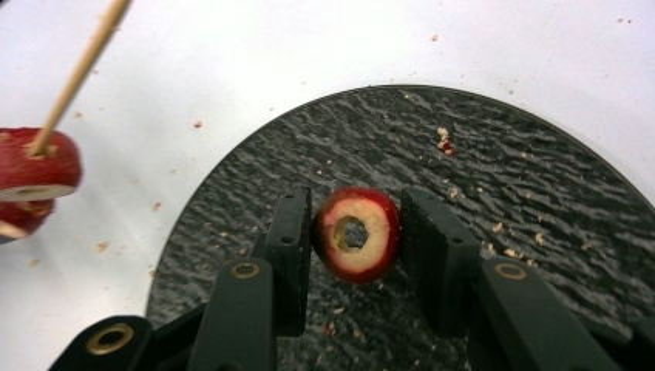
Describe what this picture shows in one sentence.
A black two-fingered gripper has a red-skinned, pale-fleshed piece with a hole through it between its fingers, above a dark round textured surface scattered with crumbs, while more red pieces and a wooden stick are at the left.
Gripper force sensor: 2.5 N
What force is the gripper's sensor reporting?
2.5 N
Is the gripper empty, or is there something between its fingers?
Something is between its fingers
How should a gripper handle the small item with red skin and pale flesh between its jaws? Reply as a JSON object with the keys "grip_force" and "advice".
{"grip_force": "gentle", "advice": "Hold it lightly by its sides so the soft flesh isn't crushed, and keep it steady while moving it."}
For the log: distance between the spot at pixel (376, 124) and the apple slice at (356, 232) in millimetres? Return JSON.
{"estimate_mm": 66}
